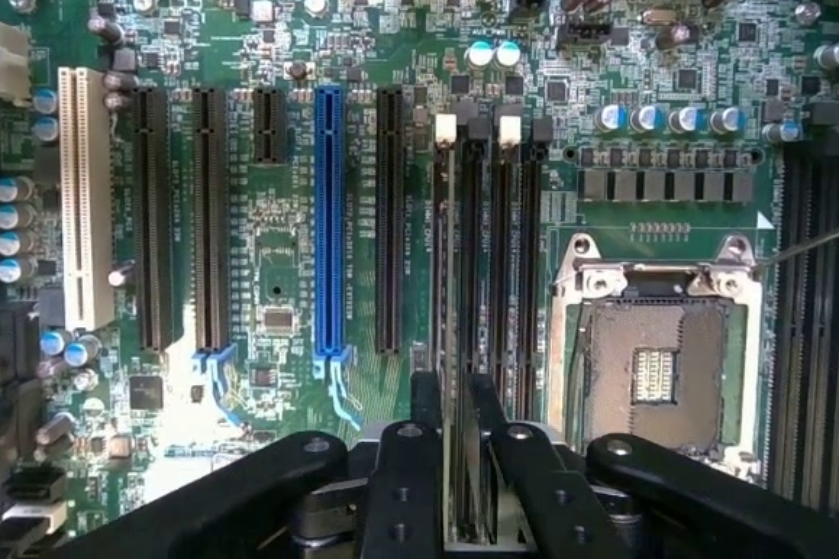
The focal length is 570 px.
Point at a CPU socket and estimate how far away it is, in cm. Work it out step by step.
Location: (651, 371)
Edges: (546, 349), (759, 356)
Apparent size = √((759 − 546)² + (356 − 349)²) = 213 px
Real size ≈ 7.8 cm
Distance from the camera = focal length × real size ÷ apparent size = 570 × 7.8 ÷ 213 = 20.9 cm
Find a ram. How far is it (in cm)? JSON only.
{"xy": [448, 299], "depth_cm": 19.5}
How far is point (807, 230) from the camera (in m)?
0.201
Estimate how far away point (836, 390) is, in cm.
20.4
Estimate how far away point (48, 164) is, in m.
0.193
